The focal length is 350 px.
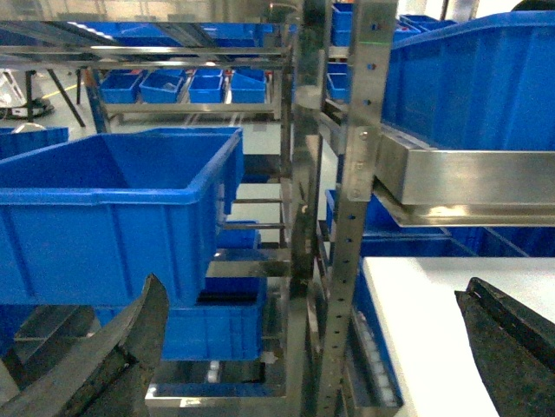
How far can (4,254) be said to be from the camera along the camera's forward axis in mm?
445

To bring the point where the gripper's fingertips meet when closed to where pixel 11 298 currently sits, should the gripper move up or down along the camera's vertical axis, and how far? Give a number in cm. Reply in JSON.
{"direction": "down", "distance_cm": 9.2}

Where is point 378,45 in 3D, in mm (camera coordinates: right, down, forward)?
(128, -235, 481)

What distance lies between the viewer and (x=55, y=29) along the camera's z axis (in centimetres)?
56.2

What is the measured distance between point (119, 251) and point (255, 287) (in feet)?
1.870

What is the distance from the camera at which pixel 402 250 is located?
1.106m

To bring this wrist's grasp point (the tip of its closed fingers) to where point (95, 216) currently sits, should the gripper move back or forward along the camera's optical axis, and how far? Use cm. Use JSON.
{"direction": "forward", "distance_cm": 32.6}

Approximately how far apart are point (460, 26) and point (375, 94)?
130 millimetres

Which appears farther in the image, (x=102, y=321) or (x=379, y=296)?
(x=102, y=321)

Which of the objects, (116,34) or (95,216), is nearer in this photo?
(95,216)

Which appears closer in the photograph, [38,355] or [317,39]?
[317,39]

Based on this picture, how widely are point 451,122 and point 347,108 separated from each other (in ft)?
0.489

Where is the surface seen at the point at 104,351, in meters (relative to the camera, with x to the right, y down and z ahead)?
(-0.038, 0.029, 0.073)

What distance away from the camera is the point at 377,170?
0.559 metres

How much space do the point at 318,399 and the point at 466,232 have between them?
32.03 inches

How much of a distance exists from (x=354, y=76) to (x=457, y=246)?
783 mm

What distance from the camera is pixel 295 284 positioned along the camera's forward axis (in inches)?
26.22

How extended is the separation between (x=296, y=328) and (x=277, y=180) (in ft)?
2.207

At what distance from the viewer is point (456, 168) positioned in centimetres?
43.1

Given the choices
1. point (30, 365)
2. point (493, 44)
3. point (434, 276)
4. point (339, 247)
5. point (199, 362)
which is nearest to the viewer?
point (493, 44)

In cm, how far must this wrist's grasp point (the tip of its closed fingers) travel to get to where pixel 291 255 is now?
53.2

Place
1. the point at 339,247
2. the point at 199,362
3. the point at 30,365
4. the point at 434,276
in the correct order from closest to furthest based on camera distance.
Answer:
the point at 434,276, the point at 339,247, the point at 30,365, the point at 199,362

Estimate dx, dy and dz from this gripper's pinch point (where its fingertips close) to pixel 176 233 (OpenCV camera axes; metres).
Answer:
(-0.147, 0.000, 0.342)

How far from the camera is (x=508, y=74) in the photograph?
1.308ft

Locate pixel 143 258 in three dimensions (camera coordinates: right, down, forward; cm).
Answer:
(-18.6, 5.6, 45.6)

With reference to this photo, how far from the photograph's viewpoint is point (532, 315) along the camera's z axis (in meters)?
0.082

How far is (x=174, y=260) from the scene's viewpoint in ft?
1.504
